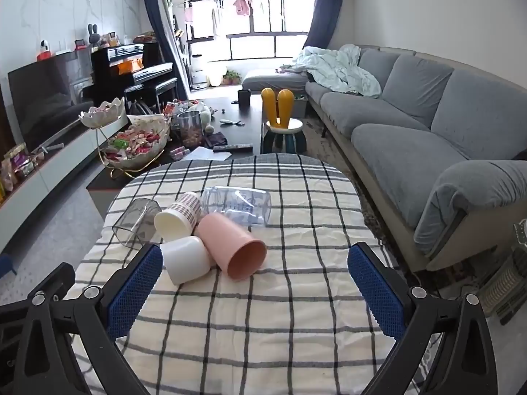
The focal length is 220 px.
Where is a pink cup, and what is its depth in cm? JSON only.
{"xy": [222, 235], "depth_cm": 31.7}
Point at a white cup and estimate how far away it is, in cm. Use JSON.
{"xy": [188, 259], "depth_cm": 29.5}
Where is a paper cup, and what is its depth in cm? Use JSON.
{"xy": [175, 222], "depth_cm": 35.4}
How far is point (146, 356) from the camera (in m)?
0.204
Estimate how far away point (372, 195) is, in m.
0.960
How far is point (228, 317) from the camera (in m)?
0.265
